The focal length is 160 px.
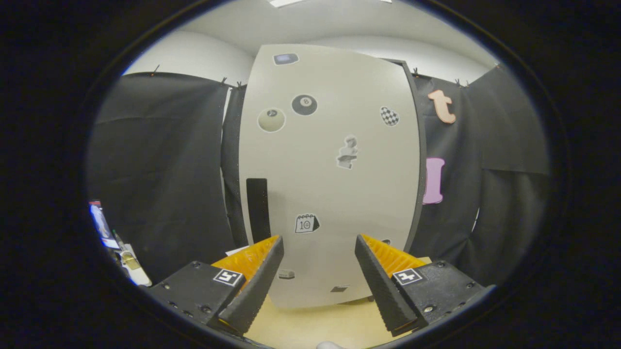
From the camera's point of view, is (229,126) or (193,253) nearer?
(193,253)

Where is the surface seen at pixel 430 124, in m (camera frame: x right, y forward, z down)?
(0.665, 0.689, -0.372)

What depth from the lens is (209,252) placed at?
2.713ft

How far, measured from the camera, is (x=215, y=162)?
0.917 m

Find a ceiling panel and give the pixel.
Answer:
(285, 3)

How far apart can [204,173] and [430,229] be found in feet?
4.849

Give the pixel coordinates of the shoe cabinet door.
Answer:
(335, 193)

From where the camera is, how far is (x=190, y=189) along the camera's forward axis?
77.8 centimetres

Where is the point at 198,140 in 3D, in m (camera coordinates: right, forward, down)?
(-0.773, 0.812, -0.304)

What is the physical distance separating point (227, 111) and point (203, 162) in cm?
50.9

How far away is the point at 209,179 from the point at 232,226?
43.4 cm

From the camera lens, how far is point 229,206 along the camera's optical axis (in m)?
1.013

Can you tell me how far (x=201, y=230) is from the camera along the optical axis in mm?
807

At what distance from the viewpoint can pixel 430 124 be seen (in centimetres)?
69.0

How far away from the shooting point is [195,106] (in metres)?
0.749

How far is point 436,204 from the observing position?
0.719 m

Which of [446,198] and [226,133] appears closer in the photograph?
[446,198]

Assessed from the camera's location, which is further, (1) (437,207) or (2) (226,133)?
(2) (226,133)

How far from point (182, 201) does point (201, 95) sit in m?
0.869
